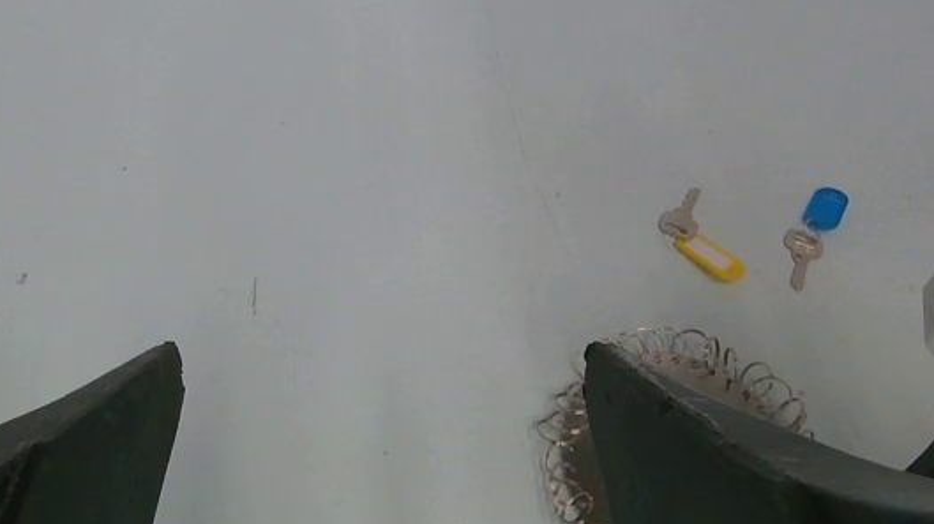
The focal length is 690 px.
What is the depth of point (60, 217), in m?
0.442
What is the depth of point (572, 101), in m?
0.542
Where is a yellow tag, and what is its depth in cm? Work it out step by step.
Location: (703, 251)
Edges: (685, 240), (741, 277)
Apparent span = √((741 − 685)² + (277 − 240)²) = 67 px
True span ≈ 4.3 cm
Distance from the camera = focal length × true span ÷ apparent span = 690 × 4.3 ÷ 67 = 44.3 cm
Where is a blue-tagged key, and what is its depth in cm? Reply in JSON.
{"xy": [828, 205], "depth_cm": 49.3}
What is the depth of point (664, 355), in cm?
42.5
